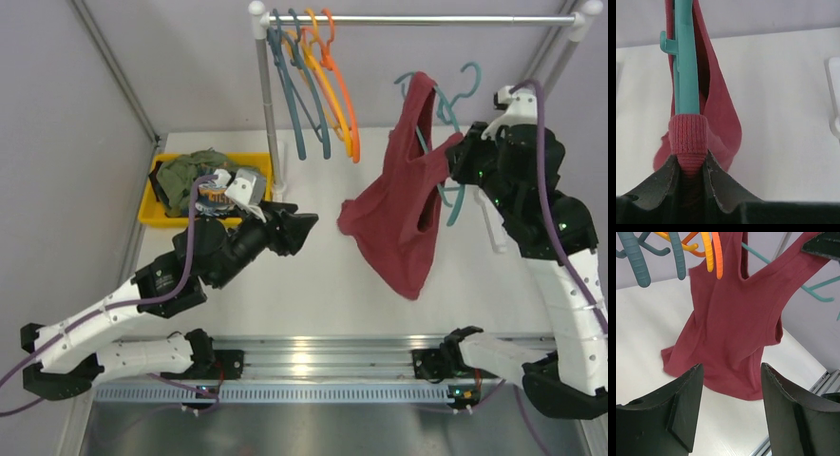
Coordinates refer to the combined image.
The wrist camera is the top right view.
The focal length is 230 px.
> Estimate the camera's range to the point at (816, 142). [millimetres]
Approximately 561 mm
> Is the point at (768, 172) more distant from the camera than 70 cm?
No
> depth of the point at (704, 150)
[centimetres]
Approximately 11 cm
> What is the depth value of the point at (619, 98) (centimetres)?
Approximately 66 cm
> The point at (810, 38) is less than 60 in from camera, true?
Yes
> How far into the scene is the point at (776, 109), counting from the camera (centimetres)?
Approximately 60 cm
